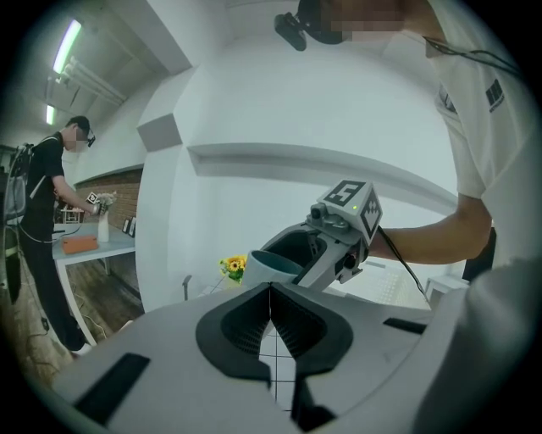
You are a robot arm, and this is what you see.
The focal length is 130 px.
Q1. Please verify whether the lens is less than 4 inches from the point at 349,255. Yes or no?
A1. No.

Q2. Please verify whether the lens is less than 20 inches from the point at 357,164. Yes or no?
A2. No.

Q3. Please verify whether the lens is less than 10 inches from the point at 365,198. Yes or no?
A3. Yes.

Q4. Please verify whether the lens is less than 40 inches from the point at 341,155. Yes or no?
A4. Yes.

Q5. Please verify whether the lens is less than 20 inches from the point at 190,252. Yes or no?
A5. No.

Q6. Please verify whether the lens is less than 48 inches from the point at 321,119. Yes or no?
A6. Yes.

